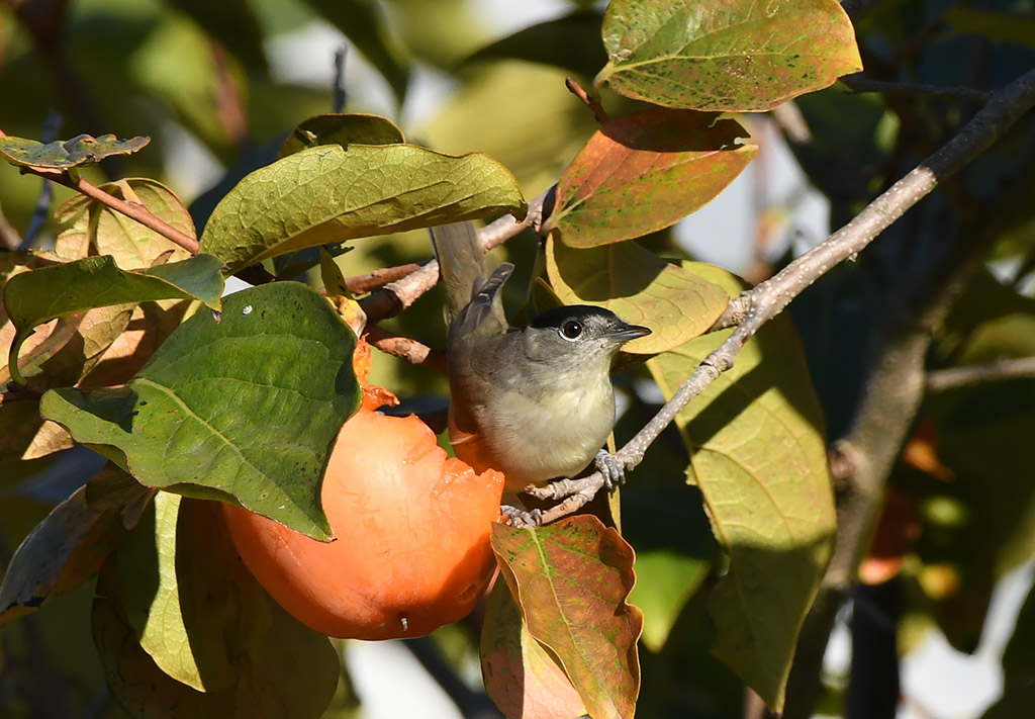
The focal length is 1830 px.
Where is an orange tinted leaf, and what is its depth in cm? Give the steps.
Position in the image: (645, 174)
Endpoints: (544, 226), (742, 128)
Apparent size = √((742 − 544)² + (226 − 128)²) = 221 px
Physical size ≈ 6.1 cm
Depth = focal length × physical size / apparent size = 1830 × 6.1 / 221 = 50.5 cm
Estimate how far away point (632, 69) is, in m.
0.500
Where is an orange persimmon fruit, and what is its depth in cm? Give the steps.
Position in the image: (381, 532)
Endpoints: (282, 604), (494, 471)
Apparent size = √((494 − 282)² + (604 − 471)²) = 250 px
Physical size ≈ 6.2 cm
Depth = focal length × physical size / apparent size = 1830 × 6.2 / 250 = 45.4 cm
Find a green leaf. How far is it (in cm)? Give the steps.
Position in the image: (759, 490)
Endpoints: (731, 276), (777, 711)
Apparent size = √((777 − 731)² + (711 − 276)²) = 437 px
Physical size ≈ 12.8 cm
Depth = focal length × physical size / apparent size = 1830 × 12.8 / 437 = 53.6 cm
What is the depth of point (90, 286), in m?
0.422
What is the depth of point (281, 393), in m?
0.412
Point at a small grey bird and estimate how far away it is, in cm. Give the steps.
Position in the image: (525, 373)
Endpoints: (446, 226), (576, 472)
Apparent size = √((576 − 446)² + (472 − 226)²) = 278 px
Physical size ≈ 8.7 cm
Depth = focal length × physical size / apparent size = 1830 × 8.7 / 278 = 57.3 cm
